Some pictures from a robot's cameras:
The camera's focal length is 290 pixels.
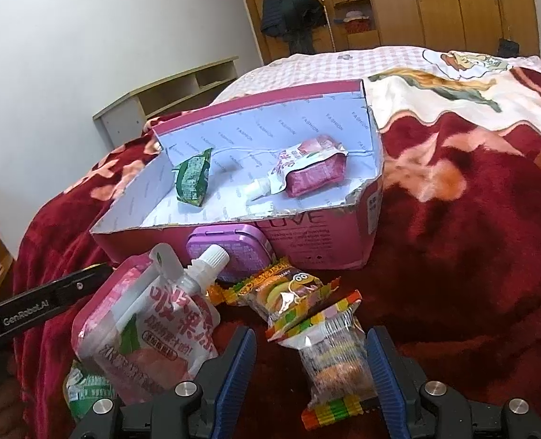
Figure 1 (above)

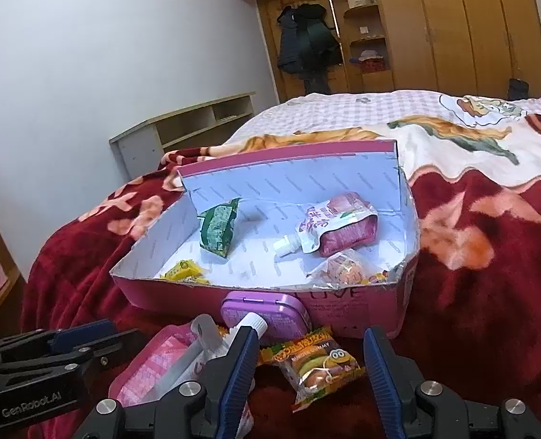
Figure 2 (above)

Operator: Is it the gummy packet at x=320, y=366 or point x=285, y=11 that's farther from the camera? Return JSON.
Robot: {"answer": "point x=285, y=11"}
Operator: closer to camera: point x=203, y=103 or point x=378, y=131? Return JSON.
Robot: {"answer": "point x=378, y=131"}
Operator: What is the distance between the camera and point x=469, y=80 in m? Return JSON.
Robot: {"answer_m": 2.030}
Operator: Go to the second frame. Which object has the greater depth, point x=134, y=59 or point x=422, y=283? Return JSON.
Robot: {"answer": "point x=134, y=59"}
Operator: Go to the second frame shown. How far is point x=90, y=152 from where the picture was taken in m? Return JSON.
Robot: {"answer_m": 1.427}
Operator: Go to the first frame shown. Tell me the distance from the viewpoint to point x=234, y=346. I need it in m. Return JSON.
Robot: {"answer_m": 0.097}
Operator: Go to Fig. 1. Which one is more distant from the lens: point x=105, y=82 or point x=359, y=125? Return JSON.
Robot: {"answer": "point x=105, y=82"}
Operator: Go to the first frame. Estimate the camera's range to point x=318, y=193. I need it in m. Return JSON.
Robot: {"answer_m": 0.264}
